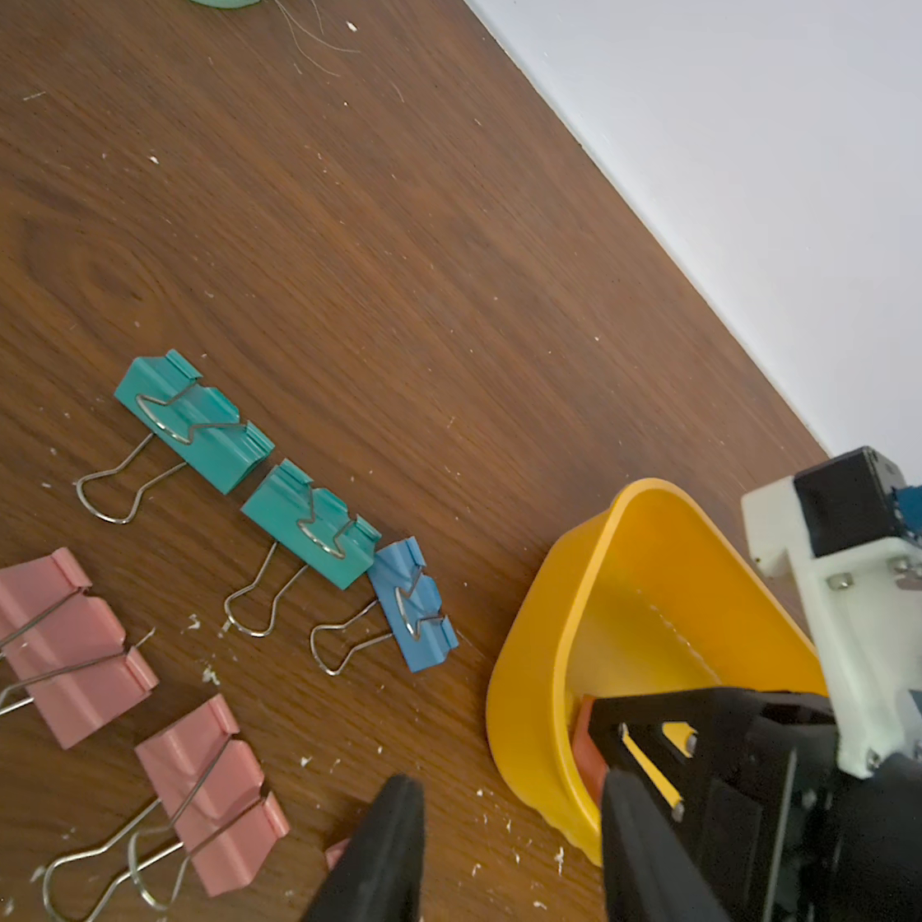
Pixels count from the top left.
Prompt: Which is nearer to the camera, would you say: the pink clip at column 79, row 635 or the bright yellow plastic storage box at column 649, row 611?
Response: The pink clip.

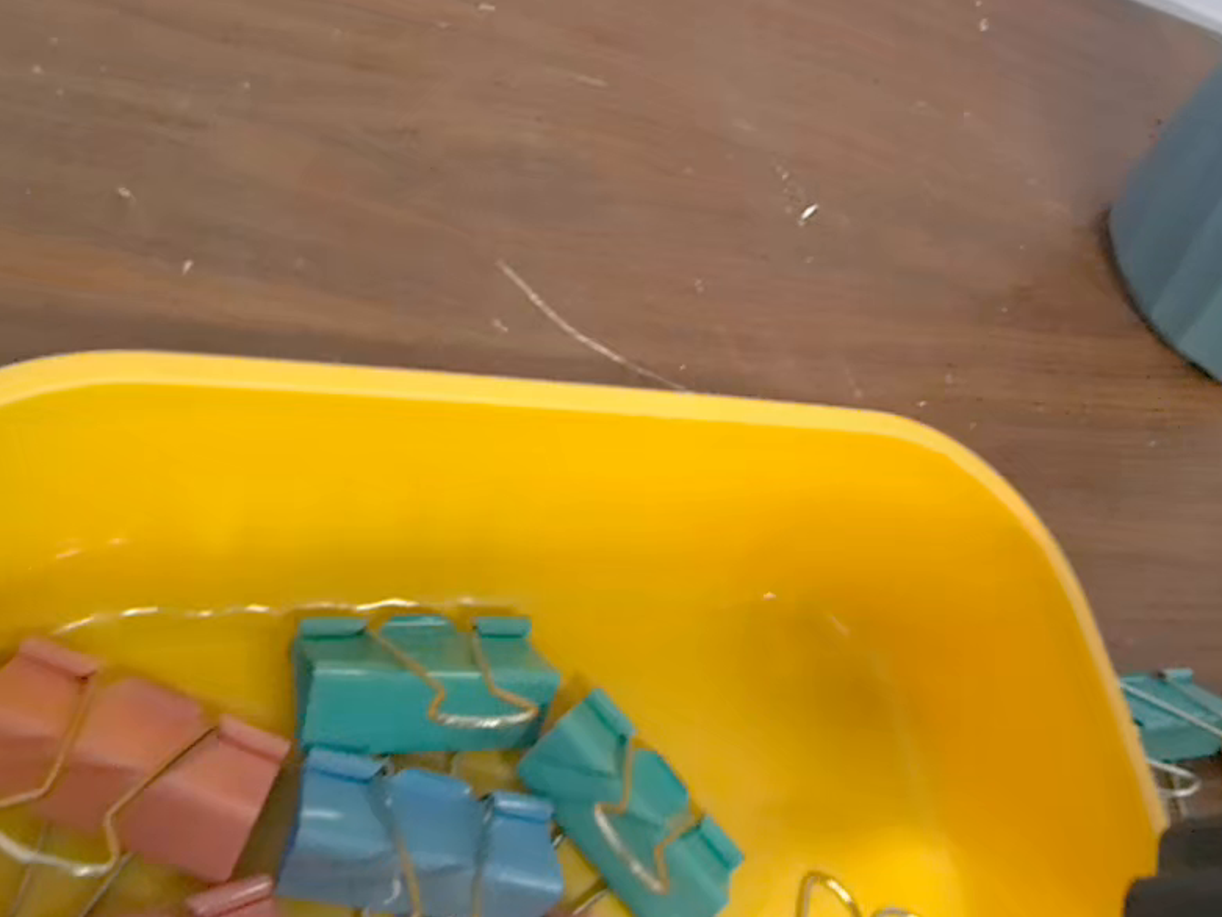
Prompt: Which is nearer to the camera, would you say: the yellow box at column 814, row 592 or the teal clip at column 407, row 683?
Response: The teal clip.

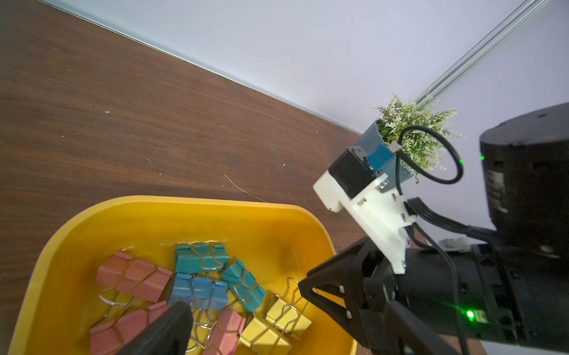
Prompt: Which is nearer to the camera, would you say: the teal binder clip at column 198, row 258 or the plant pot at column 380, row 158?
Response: The plant pot.

